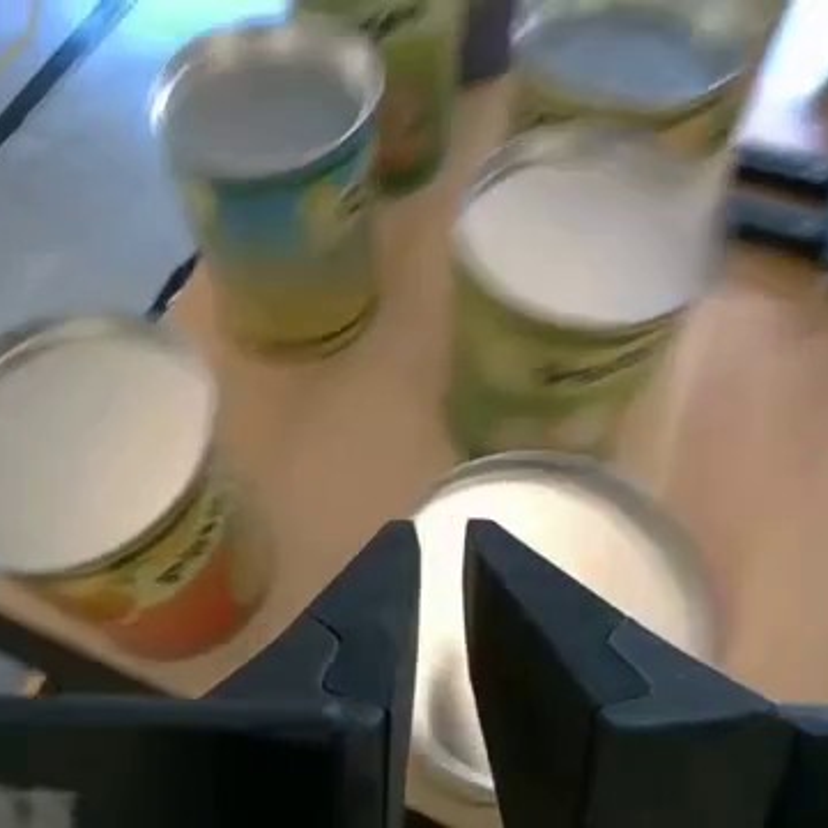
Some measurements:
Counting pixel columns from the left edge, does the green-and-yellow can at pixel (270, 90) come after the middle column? No.
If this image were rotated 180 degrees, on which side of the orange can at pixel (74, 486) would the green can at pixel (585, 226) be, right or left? Left.
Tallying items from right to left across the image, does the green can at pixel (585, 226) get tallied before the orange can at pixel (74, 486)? Yes.
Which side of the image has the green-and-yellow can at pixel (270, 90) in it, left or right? Left.
